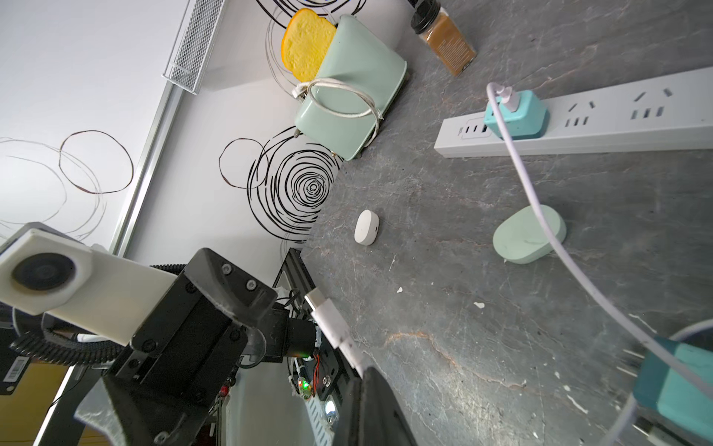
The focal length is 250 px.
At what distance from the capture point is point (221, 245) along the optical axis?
0.698m

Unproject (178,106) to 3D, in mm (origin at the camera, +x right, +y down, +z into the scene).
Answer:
(-393, -245, 565)

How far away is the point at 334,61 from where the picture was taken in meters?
0.520

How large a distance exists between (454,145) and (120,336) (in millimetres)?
408

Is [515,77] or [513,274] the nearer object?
[513,274]

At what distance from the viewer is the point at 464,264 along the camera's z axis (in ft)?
1.006

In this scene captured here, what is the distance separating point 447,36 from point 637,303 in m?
0.400

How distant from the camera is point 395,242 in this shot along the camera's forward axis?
0.393m

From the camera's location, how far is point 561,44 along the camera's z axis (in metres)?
0.316

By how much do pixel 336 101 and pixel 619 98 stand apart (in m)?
0.450

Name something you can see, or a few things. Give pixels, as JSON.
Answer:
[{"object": "teal adapter", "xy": [676, 385]}]

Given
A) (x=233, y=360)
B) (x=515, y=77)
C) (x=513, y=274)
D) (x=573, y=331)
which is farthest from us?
(x=515, y=77)

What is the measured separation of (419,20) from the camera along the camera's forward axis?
38.5 centimetres

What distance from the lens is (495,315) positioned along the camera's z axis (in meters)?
0.259

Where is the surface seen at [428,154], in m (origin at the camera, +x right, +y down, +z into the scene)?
(0.137, -0.114, 0.446)

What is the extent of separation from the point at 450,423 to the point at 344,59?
0.585 meters

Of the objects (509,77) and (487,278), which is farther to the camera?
(509,77)

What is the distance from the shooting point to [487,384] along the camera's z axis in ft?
0.769
